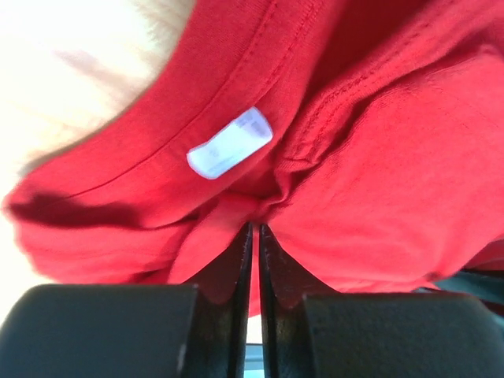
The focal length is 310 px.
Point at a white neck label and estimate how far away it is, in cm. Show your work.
Position in the image: (230, 142)
Edge pixels: (194, 170), (266, 120)
Apparent size = sqrt((266 - 194)^2 + (170 - 120)^2) = 88 px
Physical size ≈ 2.9 cm
Depth = focal length * physical size / apparent size = 310 * 2.9 / 88 = 10.2 cm
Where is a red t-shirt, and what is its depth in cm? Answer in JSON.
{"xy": [394, 157], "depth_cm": 12.1}
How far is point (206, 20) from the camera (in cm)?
8.0
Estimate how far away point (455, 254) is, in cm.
19.0
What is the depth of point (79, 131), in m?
0.099
